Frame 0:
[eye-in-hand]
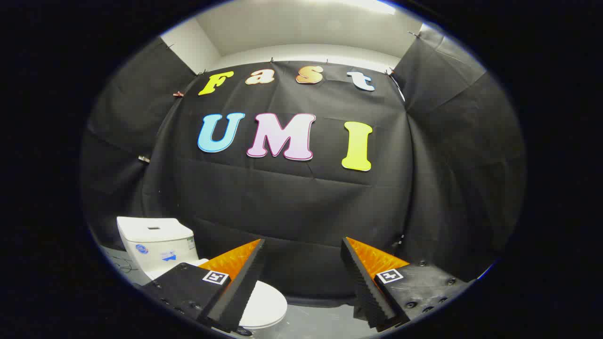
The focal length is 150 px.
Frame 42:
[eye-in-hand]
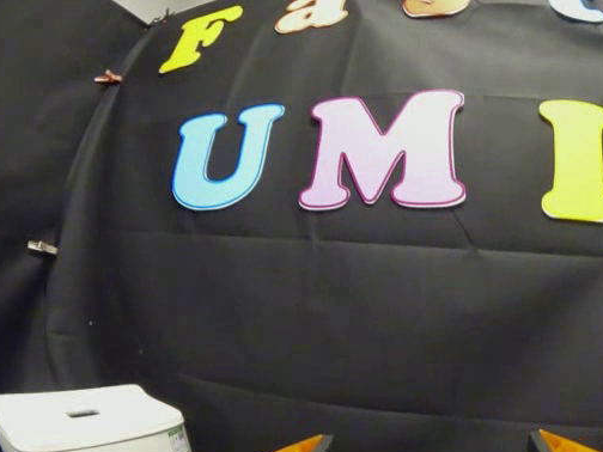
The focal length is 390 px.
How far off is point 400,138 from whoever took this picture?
about 720 millimeters
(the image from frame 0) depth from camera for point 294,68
about 821 millimeters
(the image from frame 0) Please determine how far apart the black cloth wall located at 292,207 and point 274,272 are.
about 382 millimeters
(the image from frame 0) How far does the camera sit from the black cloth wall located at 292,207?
about 633 millimeters
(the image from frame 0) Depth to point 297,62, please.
about 840 millimeters
